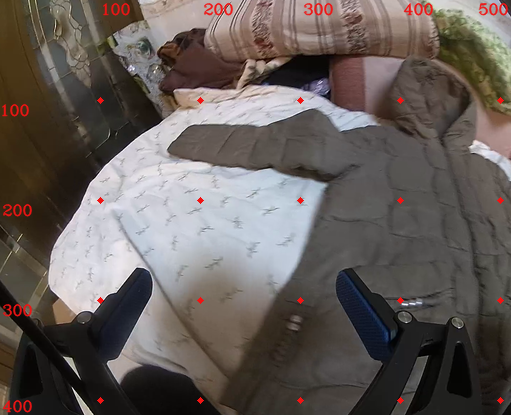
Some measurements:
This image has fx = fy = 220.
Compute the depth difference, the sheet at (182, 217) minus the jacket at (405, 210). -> 8.0 cm, approximately.
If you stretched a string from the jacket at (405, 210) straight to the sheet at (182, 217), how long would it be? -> That's roughly 34.3 cm.
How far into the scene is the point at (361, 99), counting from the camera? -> Close to 53.2 cm.
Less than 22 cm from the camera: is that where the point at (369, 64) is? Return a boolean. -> false
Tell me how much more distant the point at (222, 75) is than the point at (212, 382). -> About 43.2 cm.
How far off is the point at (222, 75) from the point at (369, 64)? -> It comes to 45.5 cm.
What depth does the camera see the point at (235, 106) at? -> I'd say 60.5 cm.
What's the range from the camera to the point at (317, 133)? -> 36.2 cm, roughly.
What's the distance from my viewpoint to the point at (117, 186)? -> Maybe 42.9 cm.
